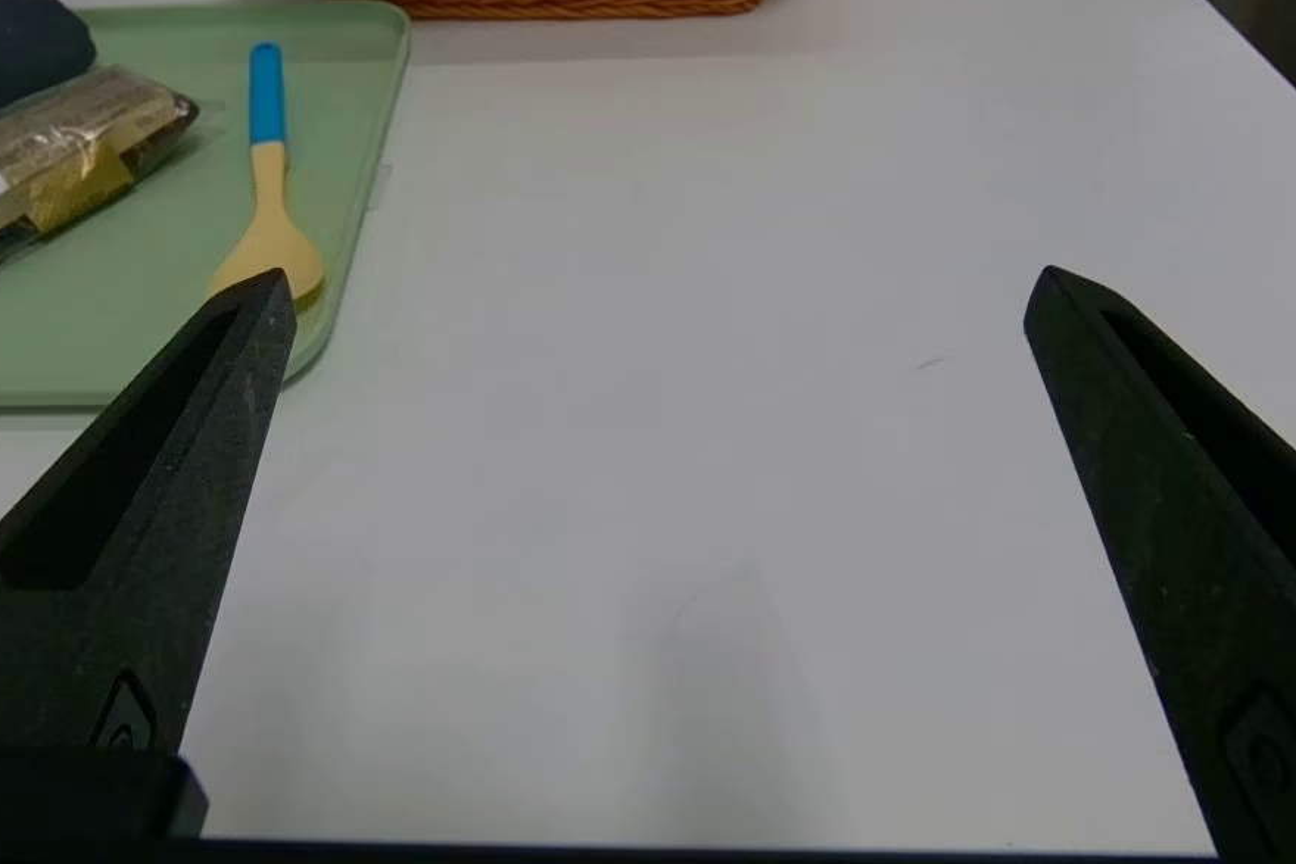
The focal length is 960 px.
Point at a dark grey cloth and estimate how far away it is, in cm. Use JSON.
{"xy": [0, 41], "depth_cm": 41.1}
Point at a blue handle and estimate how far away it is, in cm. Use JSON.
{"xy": [268, 71], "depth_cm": 41.7}
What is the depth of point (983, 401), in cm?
29.7
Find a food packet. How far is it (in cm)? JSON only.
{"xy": [59, 152], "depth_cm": 36.3}
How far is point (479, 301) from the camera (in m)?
0.338
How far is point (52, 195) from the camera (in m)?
0.360
